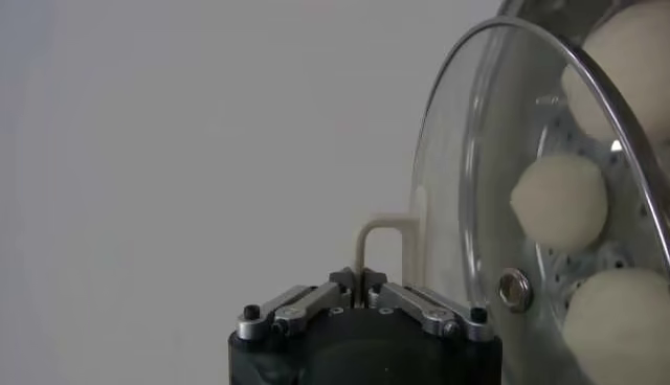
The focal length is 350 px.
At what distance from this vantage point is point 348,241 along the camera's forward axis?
543 mm

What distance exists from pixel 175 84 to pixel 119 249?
283 mm

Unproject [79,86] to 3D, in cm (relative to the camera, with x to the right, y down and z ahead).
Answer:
(-41.8, -17.5, 55.2)

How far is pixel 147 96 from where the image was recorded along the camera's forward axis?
55.2 cm

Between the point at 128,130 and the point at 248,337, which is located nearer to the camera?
the point at 248,337

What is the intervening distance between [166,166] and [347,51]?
34.1 centimetres

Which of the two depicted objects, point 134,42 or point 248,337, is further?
point 134,42

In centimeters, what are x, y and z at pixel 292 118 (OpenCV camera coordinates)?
(-7.0, -11.8, 54.2)

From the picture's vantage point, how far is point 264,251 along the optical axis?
0.549 meters

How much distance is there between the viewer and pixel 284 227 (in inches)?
21.52

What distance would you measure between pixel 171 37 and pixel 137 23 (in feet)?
0.195

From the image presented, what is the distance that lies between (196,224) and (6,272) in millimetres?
324

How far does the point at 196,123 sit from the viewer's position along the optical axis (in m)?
0.551

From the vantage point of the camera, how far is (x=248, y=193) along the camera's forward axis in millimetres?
549

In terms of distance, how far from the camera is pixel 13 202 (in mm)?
558

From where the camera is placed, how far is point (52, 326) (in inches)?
22.04

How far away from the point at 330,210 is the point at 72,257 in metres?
0.431

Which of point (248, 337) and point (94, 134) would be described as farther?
point (94, 134)

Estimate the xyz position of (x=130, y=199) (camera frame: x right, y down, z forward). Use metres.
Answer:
(-0.336, 0.009, 0.556)

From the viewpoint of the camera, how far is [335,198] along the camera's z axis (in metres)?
0.541

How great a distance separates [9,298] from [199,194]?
0.358 meters
